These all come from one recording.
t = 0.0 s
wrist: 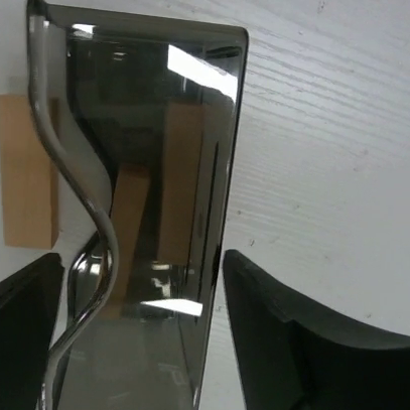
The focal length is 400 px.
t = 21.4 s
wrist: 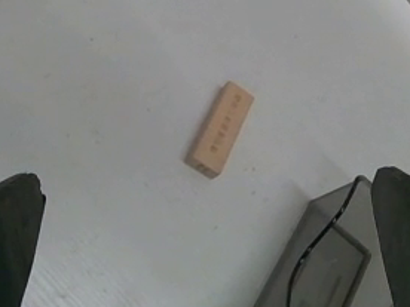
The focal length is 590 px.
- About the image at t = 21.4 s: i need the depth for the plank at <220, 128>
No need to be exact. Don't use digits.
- Forty-four centimetres
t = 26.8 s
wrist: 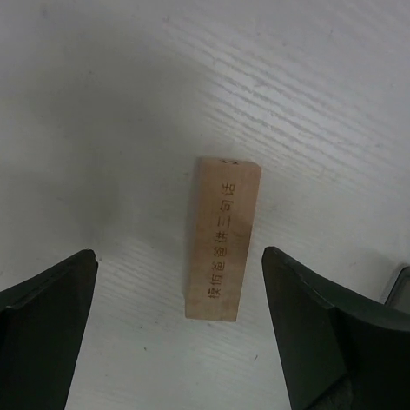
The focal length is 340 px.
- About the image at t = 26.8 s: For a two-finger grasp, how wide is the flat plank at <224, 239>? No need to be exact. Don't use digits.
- Three centimetres
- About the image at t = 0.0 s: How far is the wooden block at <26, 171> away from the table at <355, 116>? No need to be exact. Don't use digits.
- Sixteen centimetres
